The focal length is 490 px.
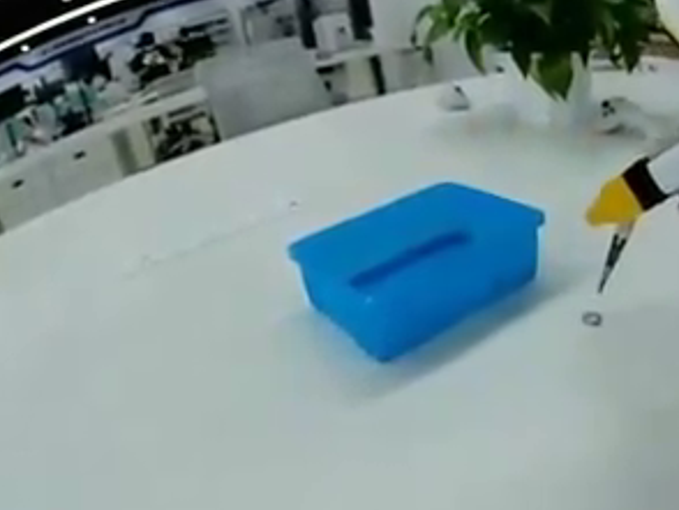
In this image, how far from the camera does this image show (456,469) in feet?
0.753

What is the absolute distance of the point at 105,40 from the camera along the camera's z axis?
457.7 centimetres

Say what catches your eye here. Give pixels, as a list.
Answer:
- tweezers [610, 261]

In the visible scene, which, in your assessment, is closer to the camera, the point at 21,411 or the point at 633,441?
the point at 633,441

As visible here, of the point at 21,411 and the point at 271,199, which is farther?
the point at 271,199

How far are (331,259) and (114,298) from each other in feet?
0.859

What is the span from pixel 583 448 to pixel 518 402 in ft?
0.164

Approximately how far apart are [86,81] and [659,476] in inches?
225.80

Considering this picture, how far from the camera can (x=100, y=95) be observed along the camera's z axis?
472.1cm

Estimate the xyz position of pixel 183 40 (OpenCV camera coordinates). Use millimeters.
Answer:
(-1669, -2367, 4753)

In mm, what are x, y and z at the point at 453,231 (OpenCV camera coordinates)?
(106, -22, 446)

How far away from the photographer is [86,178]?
2409 mm

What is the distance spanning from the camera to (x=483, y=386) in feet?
0.913

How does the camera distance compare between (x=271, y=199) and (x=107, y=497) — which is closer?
(x=107, y=497)

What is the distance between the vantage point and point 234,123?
1.664m

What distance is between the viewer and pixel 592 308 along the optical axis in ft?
1.043

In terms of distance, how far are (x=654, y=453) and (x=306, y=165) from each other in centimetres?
65.0

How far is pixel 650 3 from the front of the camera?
56.3 centimetres
